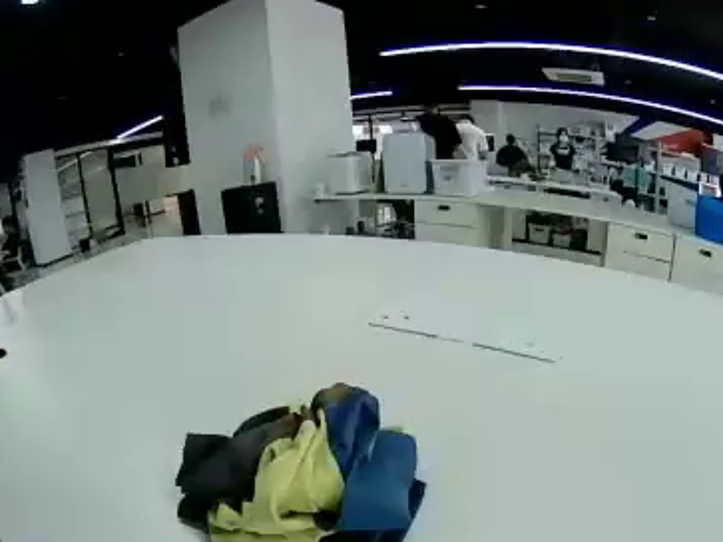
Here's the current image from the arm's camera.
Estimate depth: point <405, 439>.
I'd say 12.5 in.

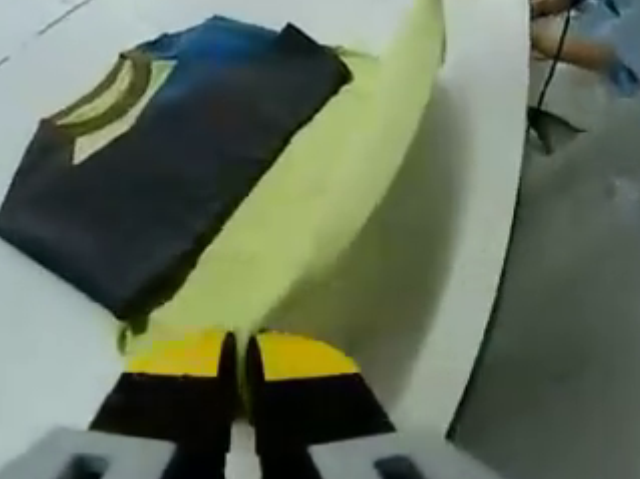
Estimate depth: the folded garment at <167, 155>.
I'd say 12.4 in.

